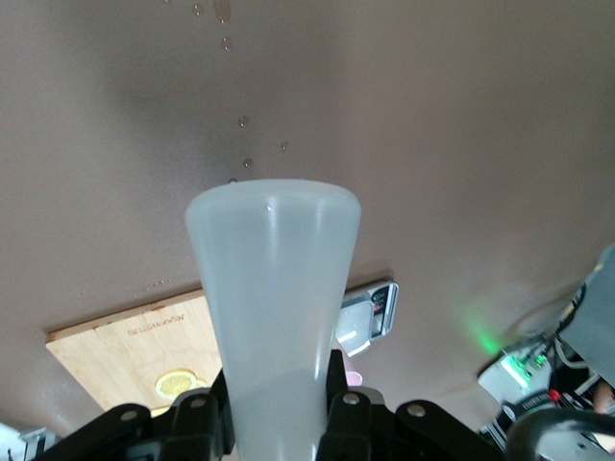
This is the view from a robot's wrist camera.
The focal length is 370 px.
the point at (453, 25) depth (centimetres) = 38.3
the pale bottle at pixel (274, 287) depth from viewpoint (centimetres) = 12.3
3D distance between the pale bottle at pixel (274, 287) and the point at (154, 133) (centimetres) = 27.8
farther from camera (the point at (496, 270) vs the point at (80, 342)) = point at (496, 270)
